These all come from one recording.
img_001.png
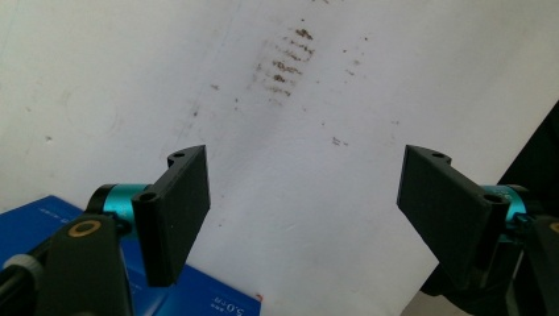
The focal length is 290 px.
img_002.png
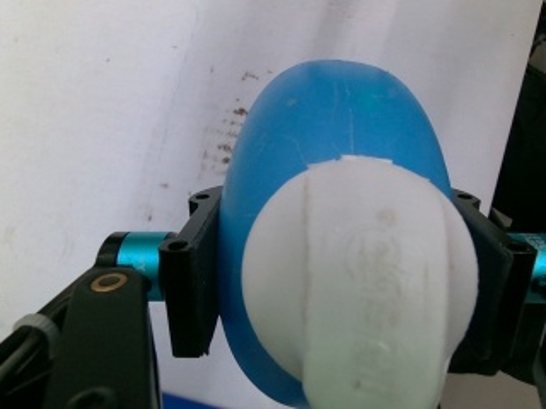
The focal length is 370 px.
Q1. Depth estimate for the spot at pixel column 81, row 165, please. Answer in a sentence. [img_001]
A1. The camera sees the spot at pixel column 81, row 165 at a depth of 0.286 metres.

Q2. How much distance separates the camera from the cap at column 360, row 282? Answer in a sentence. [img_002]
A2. The camera's distance to the cap at column 360, row 282 comes out to 0.055 metres.

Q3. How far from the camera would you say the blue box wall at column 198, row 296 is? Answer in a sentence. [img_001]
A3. The camera sees the blue box wall at column 198, row 296 at a depth of 0.270 metres.

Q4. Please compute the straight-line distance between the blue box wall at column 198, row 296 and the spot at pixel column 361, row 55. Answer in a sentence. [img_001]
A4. The spot at pixel column 361, row 55 lies at a distance from the blue box wall at column 198, row 296 of about 0.273 metres.

